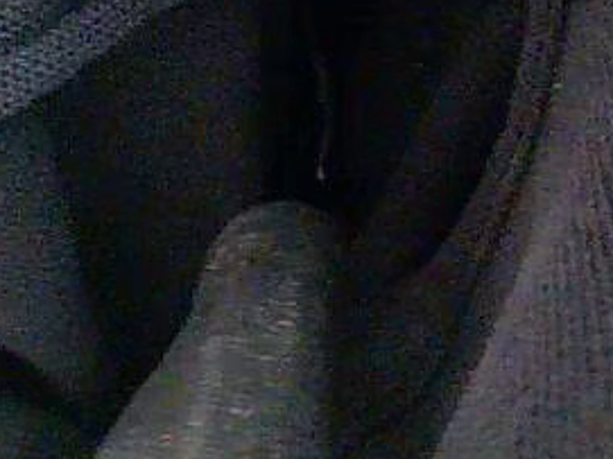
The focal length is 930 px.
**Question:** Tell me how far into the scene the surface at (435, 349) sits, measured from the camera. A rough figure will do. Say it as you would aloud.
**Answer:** Four inches.

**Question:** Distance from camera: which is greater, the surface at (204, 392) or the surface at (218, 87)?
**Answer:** The surface at (218, 87).

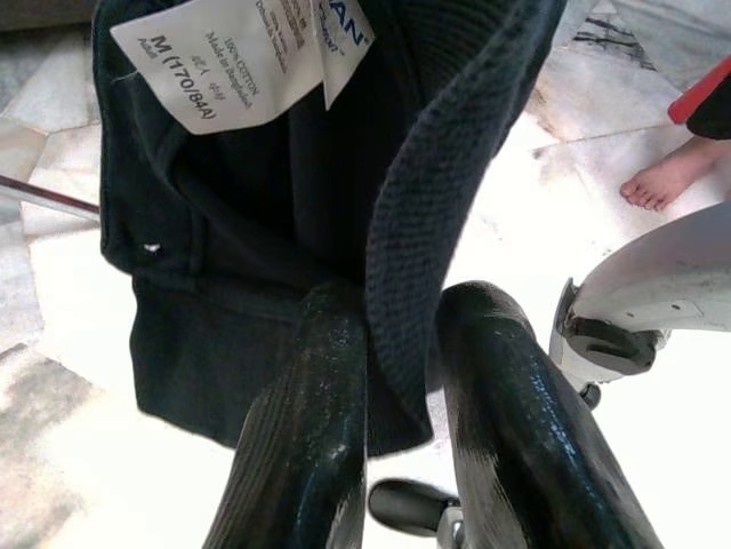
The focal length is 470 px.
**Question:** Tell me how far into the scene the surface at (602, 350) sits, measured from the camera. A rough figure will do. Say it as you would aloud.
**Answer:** Fifteen inches.

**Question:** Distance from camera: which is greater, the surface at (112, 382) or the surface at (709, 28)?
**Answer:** The surface at (709, 28).

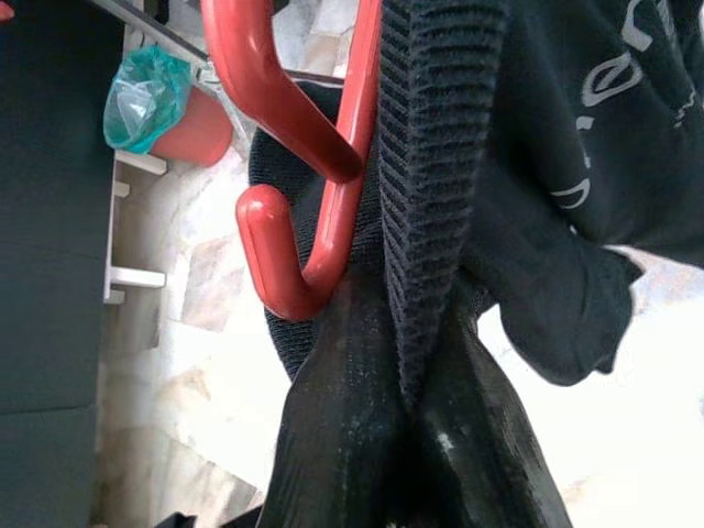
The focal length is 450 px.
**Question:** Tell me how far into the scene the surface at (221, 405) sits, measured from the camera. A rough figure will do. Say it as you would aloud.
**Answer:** Thirty-nine inches.

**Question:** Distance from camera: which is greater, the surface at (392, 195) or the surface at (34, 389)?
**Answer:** The surface at (34, 389).

